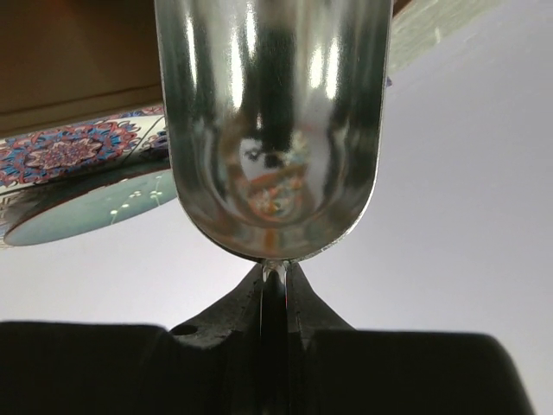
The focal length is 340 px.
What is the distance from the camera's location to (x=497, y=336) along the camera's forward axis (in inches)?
17.91

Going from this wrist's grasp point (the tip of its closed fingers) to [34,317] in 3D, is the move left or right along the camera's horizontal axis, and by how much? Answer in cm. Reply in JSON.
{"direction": "left", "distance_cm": 2.0}

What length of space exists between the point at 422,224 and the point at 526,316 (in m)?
0.17

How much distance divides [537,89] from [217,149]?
40.2 centimetres

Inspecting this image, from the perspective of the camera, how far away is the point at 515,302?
16.84 inches

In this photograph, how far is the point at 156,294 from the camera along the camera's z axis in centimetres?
61.4

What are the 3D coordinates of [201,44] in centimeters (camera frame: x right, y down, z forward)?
(-2.2, -4.3, 9.0)

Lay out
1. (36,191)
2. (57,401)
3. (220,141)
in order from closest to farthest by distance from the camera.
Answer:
(57,401) < (220,141) < (36,191)

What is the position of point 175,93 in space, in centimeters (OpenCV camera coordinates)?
(-3.0, -3.1, 9.4)

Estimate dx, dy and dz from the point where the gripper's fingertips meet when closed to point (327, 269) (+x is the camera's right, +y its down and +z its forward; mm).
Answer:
(89, 100, 489)

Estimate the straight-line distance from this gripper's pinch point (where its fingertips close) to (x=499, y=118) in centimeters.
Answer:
36.9

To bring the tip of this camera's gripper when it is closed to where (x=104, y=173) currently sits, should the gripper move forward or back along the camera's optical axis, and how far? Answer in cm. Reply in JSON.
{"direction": "forward", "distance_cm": 15.4}

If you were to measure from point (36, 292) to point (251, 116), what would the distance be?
56.9cm

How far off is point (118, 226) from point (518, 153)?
0.61 meters

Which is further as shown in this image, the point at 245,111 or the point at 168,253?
the point at 168,253

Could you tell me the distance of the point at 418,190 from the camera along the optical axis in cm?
48.0

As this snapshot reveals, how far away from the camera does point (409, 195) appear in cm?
49.2

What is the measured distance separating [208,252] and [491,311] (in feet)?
1.64

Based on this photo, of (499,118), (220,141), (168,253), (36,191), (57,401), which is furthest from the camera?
(168,253)

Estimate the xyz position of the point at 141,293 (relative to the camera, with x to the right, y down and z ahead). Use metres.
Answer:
(-0.250, 0.155, 0.598)

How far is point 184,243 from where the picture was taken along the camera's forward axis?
0.67 m

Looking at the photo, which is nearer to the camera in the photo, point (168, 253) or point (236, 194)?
point (236, 194)

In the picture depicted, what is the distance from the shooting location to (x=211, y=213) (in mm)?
106

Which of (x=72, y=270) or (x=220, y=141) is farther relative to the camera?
(x=72, y=270)

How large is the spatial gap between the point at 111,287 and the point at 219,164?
564 millimetres

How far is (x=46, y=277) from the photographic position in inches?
20.46

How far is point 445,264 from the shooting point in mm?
480
